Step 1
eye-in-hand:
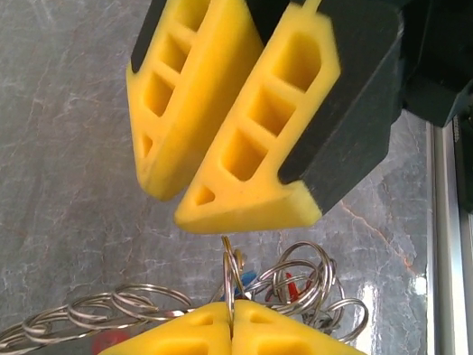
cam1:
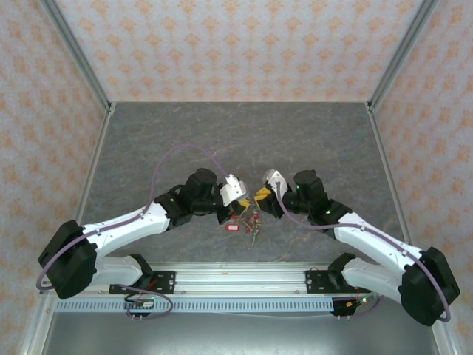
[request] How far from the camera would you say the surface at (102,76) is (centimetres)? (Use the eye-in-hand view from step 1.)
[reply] Looks like 35.1 centimetres.
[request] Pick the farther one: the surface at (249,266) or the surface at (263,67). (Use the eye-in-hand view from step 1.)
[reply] The surface at (249,266), it's more distant.
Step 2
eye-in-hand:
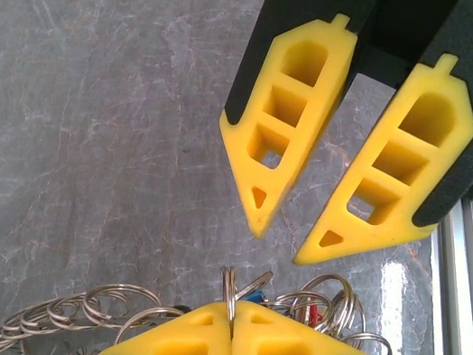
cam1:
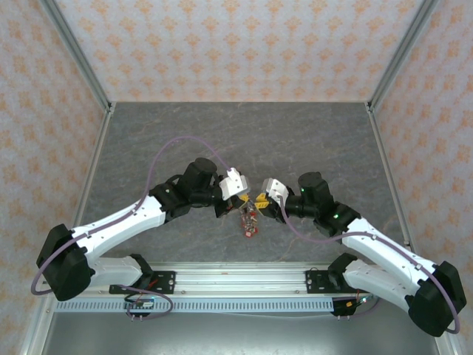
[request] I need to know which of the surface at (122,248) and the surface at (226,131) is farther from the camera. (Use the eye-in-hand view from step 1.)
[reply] The surface at (122,248) is further.
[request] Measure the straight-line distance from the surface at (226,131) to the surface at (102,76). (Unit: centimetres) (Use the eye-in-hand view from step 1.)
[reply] That's roughly 30.7 centimetres.
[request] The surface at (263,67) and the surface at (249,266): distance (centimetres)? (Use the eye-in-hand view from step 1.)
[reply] I get 19.6 centimetres.
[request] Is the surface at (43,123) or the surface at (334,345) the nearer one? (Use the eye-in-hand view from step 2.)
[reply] The surface at (334,345), I think.
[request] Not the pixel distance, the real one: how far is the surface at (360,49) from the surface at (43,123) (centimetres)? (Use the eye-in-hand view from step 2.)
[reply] approx 35.0 centimetres
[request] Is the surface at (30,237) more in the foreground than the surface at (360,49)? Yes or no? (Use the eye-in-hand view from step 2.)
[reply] no
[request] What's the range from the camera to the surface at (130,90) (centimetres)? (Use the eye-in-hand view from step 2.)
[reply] The depth is 39.0 centimetres.
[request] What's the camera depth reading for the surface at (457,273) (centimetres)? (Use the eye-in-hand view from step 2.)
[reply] The surface at (457,273) sits about 28.6 centimetres away.
